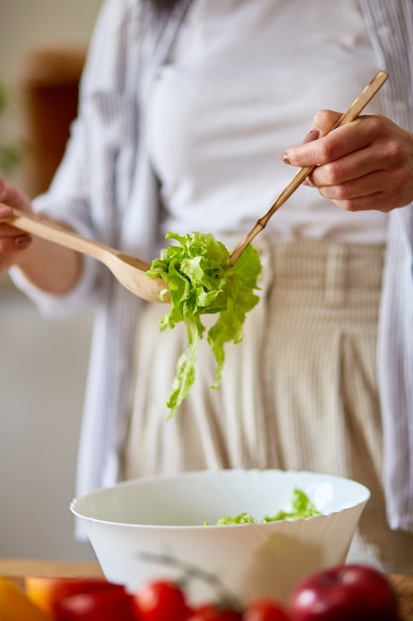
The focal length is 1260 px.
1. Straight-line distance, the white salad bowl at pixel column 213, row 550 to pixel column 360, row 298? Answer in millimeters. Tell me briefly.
Around 486 millimetres.
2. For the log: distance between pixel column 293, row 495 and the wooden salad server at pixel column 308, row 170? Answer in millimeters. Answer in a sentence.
That's roughly 307 millimetres.
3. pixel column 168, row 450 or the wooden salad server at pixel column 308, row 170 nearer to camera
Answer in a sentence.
I'd say the wooden salad server at pixel column 308, row 170.
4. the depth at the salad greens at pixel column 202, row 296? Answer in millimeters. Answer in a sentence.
The salad greens at pixel column 202, row 296 sit about 1139 millimetres away.
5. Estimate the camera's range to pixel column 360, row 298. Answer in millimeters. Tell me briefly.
Somewhere near 1403 millimetres.
